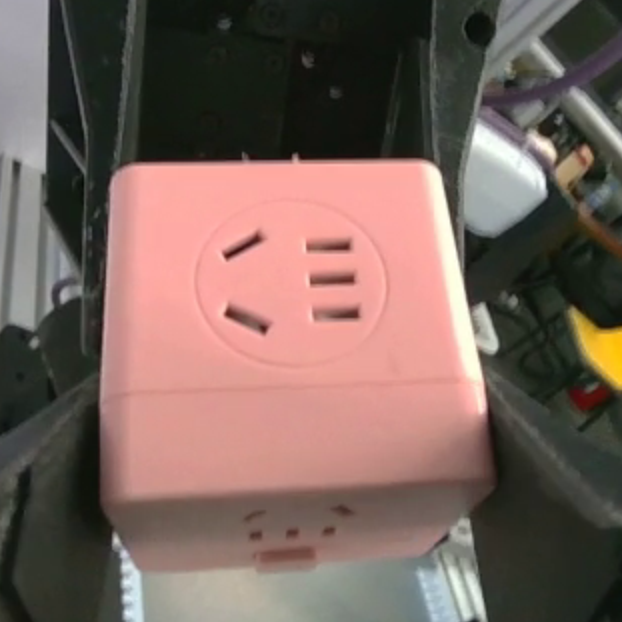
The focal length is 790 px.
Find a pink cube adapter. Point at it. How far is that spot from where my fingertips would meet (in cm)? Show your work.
Where the fingertips would meet: pixel (292, 387), depth ≈ 14.9 cm
Pink cube adapter: pixel (293, 397), depth ≈ 11.4 cm
Forward = object depth − fingertip depth = 11.4 − 14.9 = -3.5 cm
Right of the fingertips ≈ 0.0 cm
Down from the fingertips ≈ -0.3 cm
Distance = √(forward² + right² + down²) = √((-3.5)² + 0.0² + (-0.3)²) = 3.5 cm
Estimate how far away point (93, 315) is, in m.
0.145
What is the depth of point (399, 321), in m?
0.121
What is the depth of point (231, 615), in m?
0.587
